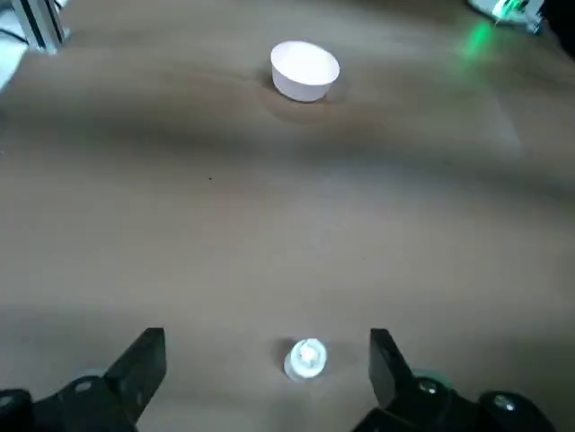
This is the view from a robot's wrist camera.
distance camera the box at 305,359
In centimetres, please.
Close to 32 cm.

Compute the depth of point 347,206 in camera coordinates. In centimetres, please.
Around 50 cm.

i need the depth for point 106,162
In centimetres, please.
Looks like 45 cm.

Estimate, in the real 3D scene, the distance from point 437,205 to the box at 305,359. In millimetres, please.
About 334 mm, straight-line.

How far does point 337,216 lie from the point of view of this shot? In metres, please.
Maybe 0.48 m.

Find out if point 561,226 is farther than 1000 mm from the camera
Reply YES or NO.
NO

